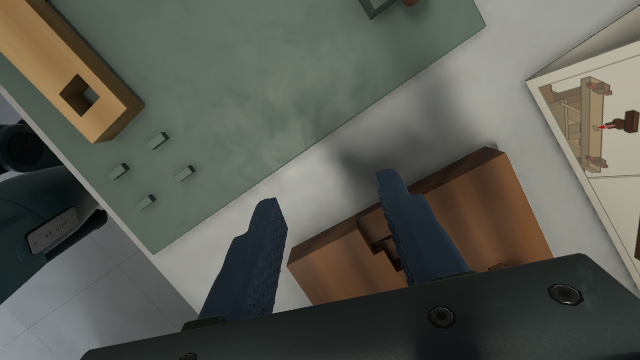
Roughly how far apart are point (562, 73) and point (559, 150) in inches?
3.16

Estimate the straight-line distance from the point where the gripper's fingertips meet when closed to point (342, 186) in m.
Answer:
0.160

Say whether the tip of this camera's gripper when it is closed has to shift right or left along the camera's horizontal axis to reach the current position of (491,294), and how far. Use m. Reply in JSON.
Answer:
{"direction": "right", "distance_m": 0.027}

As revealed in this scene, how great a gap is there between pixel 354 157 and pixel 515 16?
184mm

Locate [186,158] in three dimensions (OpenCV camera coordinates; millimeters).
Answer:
(-134, -22, 304)

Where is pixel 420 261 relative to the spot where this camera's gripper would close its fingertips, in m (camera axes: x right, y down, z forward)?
(0.024, 0.012, -0.067)

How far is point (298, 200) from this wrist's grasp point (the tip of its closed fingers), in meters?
0.168

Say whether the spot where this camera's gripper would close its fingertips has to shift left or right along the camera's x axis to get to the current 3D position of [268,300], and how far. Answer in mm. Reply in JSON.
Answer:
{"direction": "left", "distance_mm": 23}

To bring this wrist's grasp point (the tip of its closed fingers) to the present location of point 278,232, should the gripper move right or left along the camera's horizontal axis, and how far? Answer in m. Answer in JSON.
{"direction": "left", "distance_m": 0.024}

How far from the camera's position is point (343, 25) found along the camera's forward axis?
265 mm

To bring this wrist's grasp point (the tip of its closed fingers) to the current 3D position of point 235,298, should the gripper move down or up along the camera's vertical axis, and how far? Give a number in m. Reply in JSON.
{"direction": "down", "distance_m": 0.026}

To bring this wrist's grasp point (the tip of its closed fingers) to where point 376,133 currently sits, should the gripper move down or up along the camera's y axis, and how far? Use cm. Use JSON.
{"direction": "up", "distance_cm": 5.6}

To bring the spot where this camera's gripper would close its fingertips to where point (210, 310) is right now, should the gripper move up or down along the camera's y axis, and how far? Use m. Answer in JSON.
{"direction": "down", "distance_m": 0.028}

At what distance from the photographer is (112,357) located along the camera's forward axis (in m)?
0.067

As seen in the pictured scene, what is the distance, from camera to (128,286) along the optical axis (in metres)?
1.310

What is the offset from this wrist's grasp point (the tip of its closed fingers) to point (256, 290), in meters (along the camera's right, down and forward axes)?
(-0.026, 0.026, -0.053)

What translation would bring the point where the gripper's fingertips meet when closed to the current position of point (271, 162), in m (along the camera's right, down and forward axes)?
(-0.053, -0.028, 0.148)

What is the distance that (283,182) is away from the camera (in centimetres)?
31.3

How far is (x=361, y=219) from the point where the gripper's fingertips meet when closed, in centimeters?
15.5

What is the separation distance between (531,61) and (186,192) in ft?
1.150
